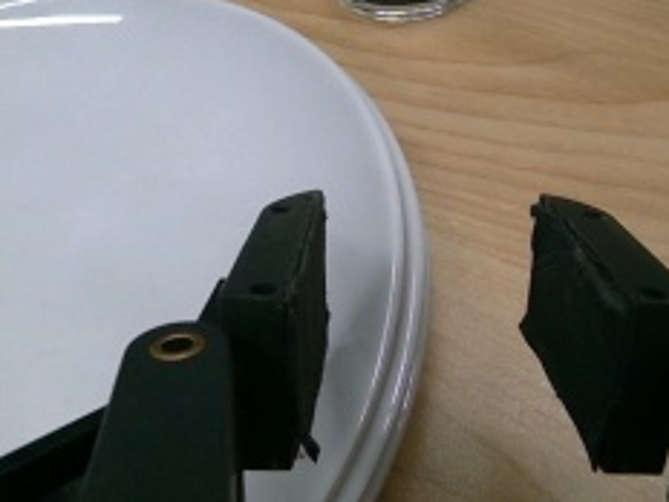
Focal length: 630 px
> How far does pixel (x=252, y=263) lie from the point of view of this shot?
approximately 83mm
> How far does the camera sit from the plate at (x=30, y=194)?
approximately 179mm
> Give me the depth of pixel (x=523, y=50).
approximately 194mm
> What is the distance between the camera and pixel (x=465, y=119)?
approximately 179mm
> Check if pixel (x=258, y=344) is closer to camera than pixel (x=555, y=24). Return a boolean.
true
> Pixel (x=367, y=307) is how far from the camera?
approximately 123mm
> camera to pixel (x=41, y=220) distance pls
approximately 174mm
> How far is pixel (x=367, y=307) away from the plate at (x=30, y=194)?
approximately 110mm
